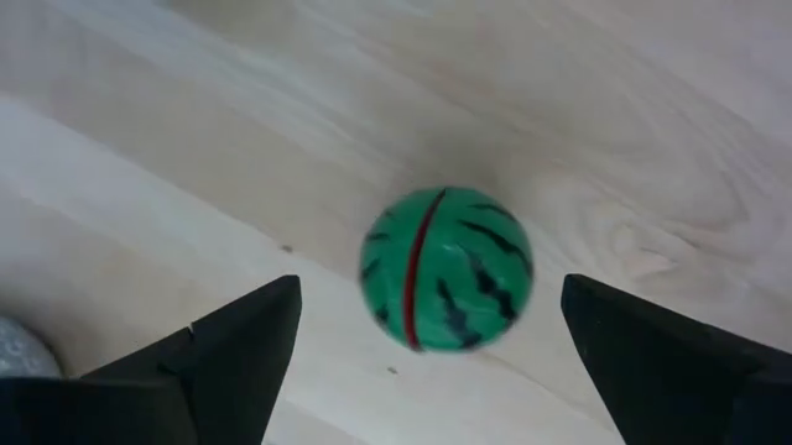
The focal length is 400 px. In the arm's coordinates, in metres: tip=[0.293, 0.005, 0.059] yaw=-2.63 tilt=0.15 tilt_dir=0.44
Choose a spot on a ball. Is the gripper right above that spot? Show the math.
Ball: at (447, 265)
Going straight down, the gripper lands at: (439, 276)
Error right in the picture ≈ 0.002 m
Error up in the picture ≈ 0.003 m
Picture right, in the arm's axes = (cos(yaw), sin(yaw)) = (cos(-2.63), sin(-2.63)) = (-0.872, -0.490)
Picture up, in the arm's axes = (-sin(yaw), cos(yaw)) = (0.490, -0.872)
Move = error right · picture right + error up · picture up = 0.002 · (-0.872, -0.490) + 0.003 · (0.490, -0.872) = (0.000, -0.004) m
Goal = tip + move = (0.293, 0.005) + (0.000, -0.004) = (0.293, 0.001) m
Distance to move = √(0.000² + (-0.004)²) = 0.004 m
Lined up (within 0.02 m)? 0.004 < 0.02, so yes
